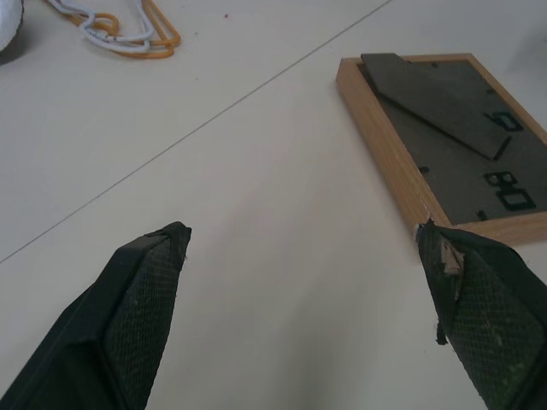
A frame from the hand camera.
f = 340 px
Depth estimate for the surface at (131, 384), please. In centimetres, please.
About 6.5 cm
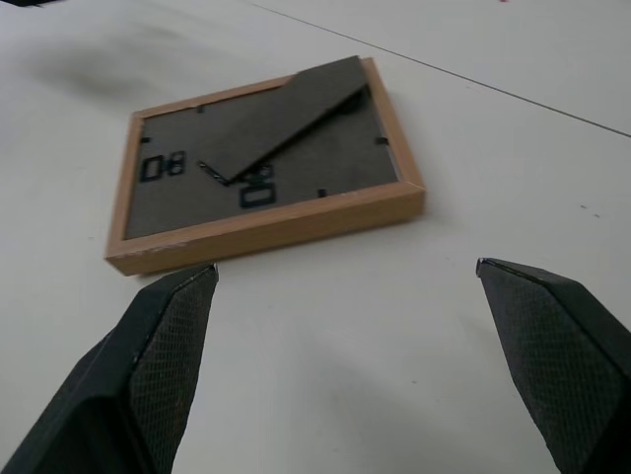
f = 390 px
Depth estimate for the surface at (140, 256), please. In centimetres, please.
About 19.5 cm
